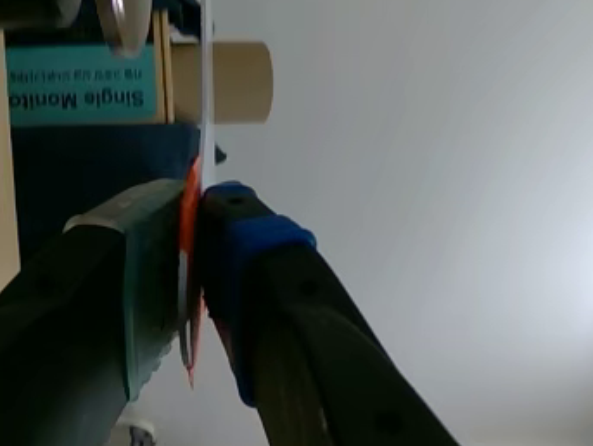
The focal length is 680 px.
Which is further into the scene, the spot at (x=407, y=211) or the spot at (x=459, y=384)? The spot at (x=459, y=384).
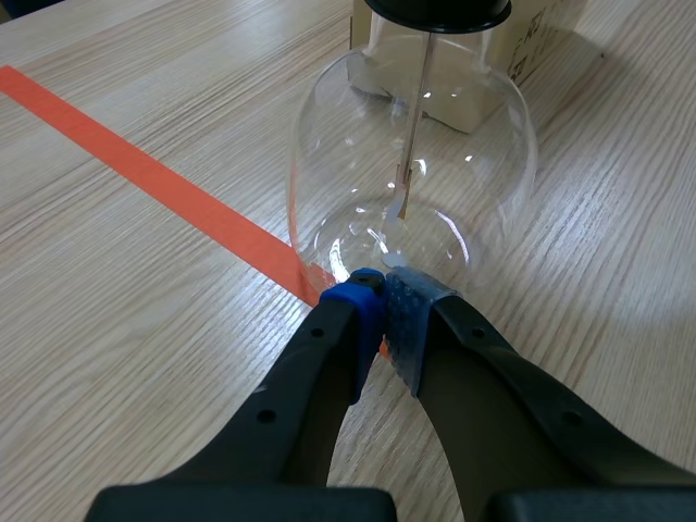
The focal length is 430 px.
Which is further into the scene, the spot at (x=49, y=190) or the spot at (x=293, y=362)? The spot at (x=49, y=190).
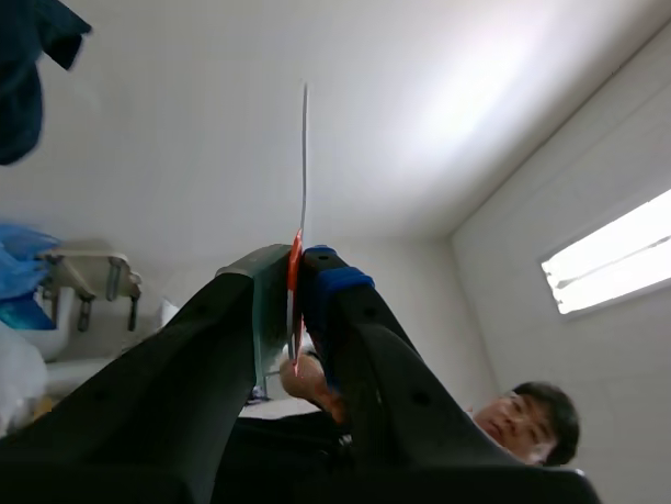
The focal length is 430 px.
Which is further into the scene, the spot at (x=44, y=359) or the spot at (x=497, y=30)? The spot at (x=44, y=359).
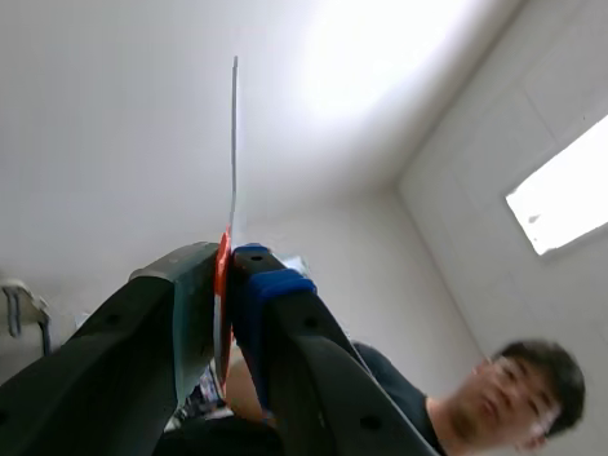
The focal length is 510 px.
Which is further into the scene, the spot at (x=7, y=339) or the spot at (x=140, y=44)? The spot at (x=7, y=339).
